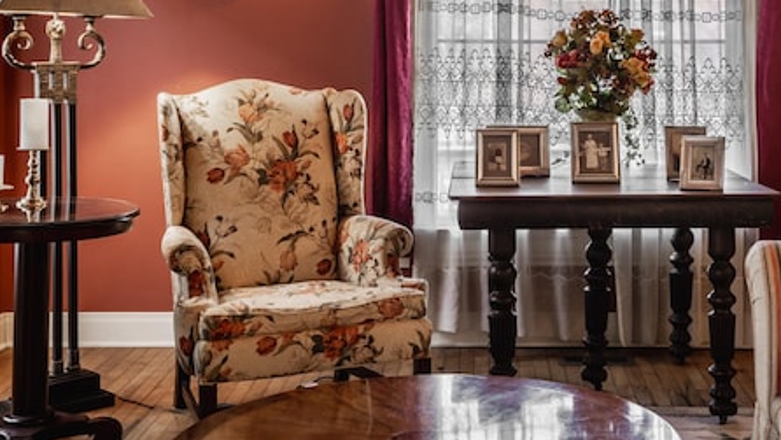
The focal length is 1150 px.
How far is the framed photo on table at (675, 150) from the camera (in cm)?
413.7
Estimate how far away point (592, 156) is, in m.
3.99
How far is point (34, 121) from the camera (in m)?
3.54
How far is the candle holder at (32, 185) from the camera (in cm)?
354.3
